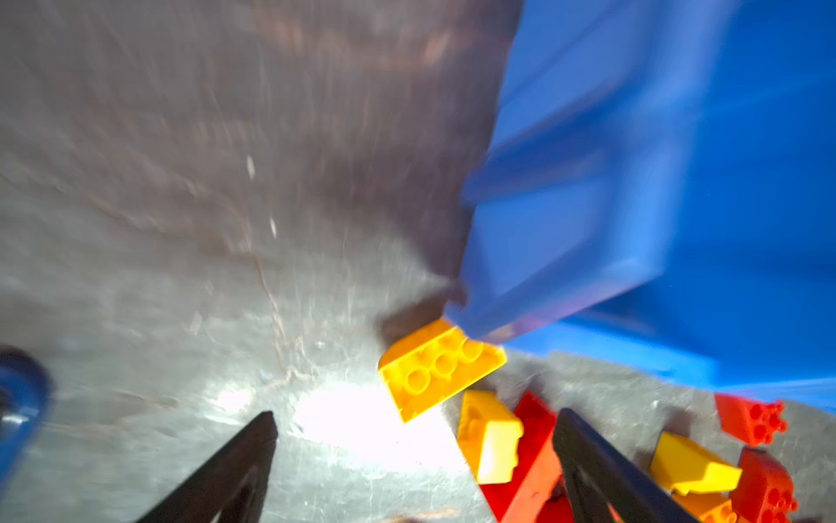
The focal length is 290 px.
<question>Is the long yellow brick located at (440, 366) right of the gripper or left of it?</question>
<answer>I'd say right.</answer>
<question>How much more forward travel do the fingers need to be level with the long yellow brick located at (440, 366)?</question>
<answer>51 mm ahead.</answer>
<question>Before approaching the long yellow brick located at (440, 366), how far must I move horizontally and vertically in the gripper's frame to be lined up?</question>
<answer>You'd move 15 mm right and 26 mm down.</answer>
